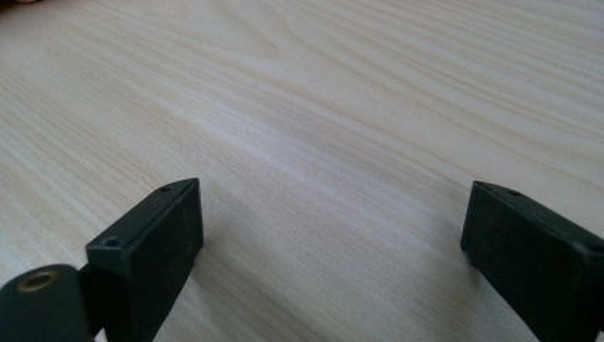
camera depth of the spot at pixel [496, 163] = 117 mm.
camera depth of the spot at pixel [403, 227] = 106 mm.
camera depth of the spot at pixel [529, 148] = 119 mm.
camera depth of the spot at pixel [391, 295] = 96 mm.
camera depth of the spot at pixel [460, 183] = 113 mm.
